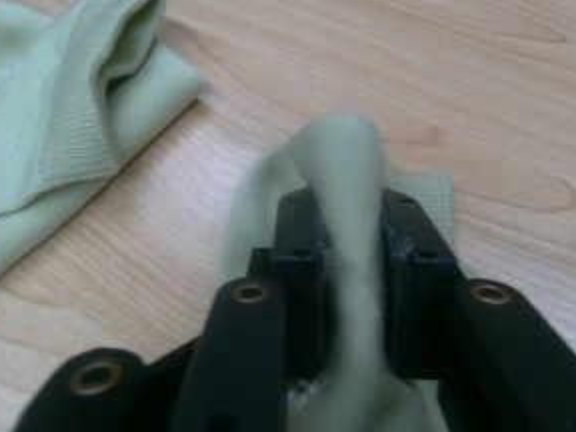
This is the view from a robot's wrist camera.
between the point at (39, 133) and the point at (381, 63) which is further from camera
The point at (381, 63) is further away.
What is the Euclidean distance between the point at (39, 133) and the point at (325, 173) (cm)?
It's about 7.7 cm.
Find the distance between the point at (325, 173) and the camera. Give it in cm.
Its depth is about 9.6 cm.
Guess how far the point at (13, 97) is from the lens. Give it in cm.
Depth: 12.3 cm.
Is the camera more than 20 cm away from the point at (491, 73)? Answer yes or no.
No
what depth is the point at (33, 273) at
Give it in cm.
It's 11.3 cm away.
For this image, determine the depth of the point at (477, 57). Give it in cm.
14.6 cm from the camera.
How far are the point at (477, 57) and the point at (13, 97) from each other (cm)?
Roughly 14.5 cm.
